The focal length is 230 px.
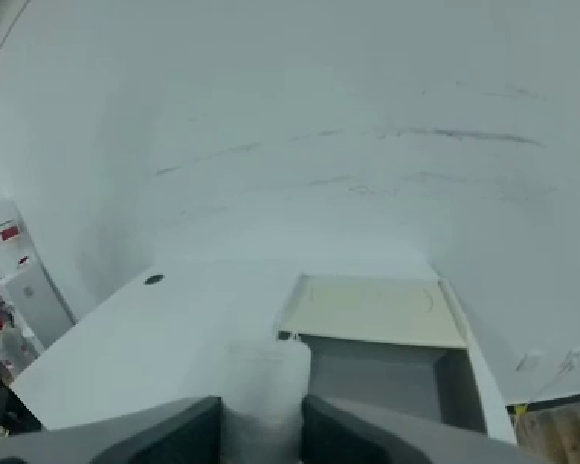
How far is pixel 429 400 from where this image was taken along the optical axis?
0.668 feet

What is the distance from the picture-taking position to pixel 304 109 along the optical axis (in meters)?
0.490

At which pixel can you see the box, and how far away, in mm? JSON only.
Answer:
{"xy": [383, 341], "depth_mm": 230}

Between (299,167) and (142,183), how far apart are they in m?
0.463

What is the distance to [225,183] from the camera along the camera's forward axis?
0.576 metres

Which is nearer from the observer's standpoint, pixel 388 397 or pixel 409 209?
pixel 388 397

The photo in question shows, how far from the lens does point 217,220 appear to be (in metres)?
0.613

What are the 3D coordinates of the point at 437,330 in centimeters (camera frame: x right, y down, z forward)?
(17.3, 10.5, 23.0)

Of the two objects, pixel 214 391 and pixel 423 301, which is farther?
pixel 423 301

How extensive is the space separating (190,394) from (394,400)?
262 millimetres

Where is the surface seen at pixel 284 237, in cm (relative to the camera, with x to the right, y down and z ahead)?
(-1.3, 1.3, 59.3)

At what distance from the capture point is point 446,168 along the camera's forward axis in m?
0.467

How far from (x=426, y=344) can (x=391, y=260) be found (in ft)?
1.169

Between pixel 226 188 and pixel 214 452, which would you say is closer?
pixel 214 452

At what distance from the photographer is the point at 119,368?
0.280 meters

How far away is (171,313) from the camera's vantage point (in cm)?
42.5

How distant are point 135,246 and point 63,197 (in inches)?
16.99

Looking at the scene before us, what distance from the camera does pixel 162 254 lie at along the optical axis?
690 mm
